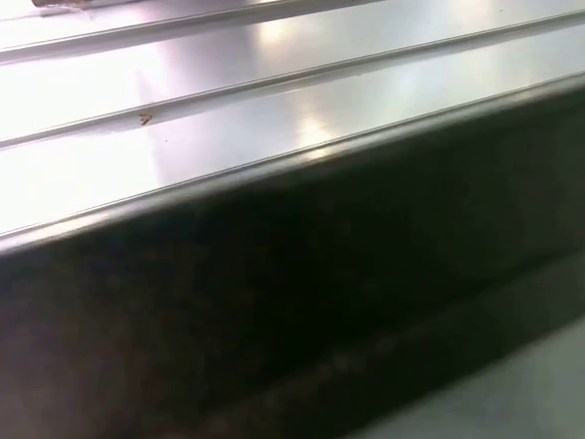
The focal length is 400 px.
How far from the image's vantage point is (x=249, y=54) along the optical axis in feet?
0.665

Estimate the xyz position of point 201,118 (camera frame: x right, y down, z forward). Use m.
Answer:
(-0.043, -0.048, 0.191)

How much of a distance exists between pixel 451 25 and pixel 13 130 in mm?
234

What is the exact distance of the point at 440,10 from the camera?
0.753 ft

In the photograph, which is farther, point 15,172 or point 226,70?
point 226,70

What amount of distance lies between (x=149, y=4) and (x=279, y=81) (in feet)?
0.241

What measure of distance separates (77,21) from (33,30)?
0.019 metres

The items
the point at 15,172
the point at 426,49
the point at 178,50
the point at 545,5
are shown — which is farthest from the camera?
the point at 545,5

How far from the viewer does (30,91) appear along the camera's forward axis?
179 millimetres

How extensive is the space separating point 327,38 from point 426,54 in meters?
0.058

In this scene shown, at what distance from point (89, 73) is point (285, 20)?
10.1 centimetres

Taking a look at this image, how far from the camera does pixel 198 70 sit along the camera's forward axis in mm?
196

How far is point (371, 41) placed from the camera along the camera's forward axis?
217mm

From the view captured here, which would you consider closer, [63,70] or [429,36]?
[63,70]

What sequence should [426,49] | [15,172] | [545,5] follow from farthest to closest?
1. [545,5]
2. [426,49]
3. [15,172]

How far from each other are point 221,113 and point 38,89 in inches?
3.22

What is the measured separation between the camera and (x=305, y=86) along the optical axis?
20.5 cm

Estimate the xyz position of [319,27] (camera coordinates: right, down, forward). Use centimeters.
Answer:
(1.4, -10.3, 21.3)

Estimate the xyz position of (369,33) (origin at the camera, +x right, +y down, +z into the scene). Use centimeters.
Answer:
(4.2, -10.2, 21.7)

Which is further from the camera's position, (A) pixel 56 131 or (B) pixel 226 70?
(B) pixel 226 70

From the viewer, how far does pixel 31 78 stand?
0.590 ft

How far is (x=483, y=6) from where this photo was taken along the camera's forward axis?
23.6cm

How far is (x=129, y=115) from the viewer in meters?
0.185
